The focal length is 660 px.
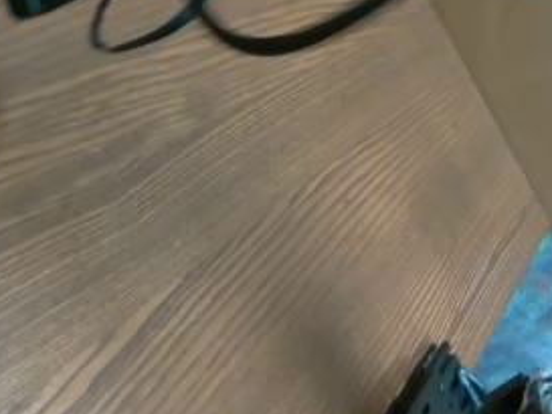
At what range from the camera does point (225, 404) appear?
0.47 meters

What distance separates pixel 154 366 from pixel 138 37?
0.26 meters

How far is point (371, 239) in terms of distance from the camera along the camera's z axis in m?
0.66

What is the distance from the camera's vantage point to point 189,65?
54.6cm

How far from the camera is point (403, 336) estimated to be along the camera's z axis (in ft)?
2.12

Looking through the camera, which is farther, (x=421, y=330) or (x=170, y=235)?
(x=421, y=330)

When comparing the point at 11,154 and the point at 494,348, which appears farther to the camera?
the point at 494,348

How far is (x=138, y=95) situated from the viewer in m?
0.49

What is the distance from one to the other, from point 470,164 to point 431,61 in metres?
0.14

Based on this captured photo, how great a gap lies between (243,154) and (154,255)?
0.14 m

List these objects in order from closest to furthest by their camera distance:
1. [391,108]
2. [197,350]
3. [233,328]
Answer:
[197,350] → [233,328] → [391,108]

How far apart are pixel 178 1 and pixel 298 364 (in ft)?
1.06

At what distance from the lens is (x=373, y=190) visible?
0.69m

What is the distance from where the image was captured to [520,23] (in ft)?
2.96

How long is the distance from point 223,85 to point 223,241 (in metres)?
0.14

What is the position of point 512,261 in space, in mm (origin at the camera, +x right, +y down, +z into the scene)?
(293, 68, 863)

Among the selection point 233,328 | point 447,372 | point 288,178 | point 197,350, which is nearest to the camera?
point 197,350

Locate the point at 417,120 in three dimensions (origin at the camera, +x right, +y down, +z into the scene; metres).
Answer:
(0.165, -0.104, 0.800)

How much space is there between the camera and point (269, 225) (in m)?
0.56

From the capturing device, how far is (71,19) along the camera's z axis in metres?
0.47

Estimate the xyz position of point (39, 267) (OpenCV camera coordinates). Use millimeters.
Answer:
(-147, 38, 395)

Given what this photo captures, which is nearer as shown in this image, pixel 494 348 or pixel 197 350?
pixel 197 350

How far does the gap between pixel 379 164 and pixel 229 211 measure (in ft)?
0.78
